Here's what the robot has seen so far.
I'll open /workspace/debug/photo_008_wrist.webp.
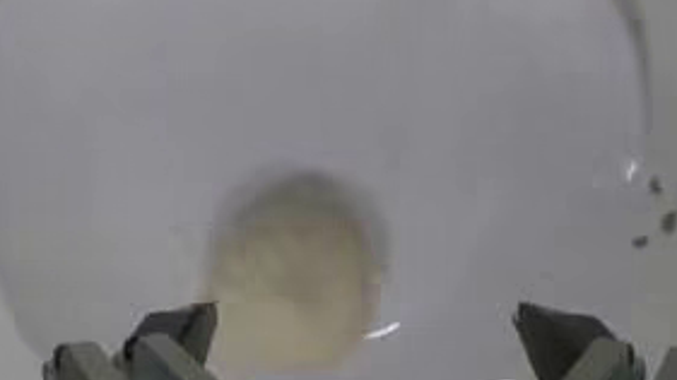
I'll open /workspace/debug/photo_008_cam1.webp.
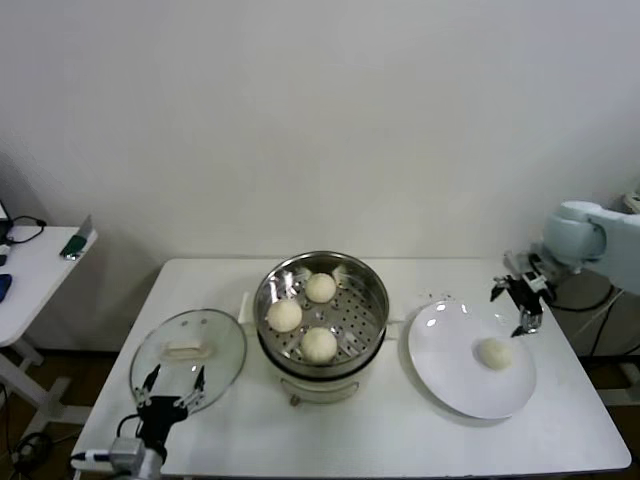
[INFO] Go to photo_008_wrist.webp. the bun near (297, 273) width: 8.8 centimeters
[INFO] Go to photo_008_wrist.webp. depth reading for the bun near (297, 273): 38.7 centimeters
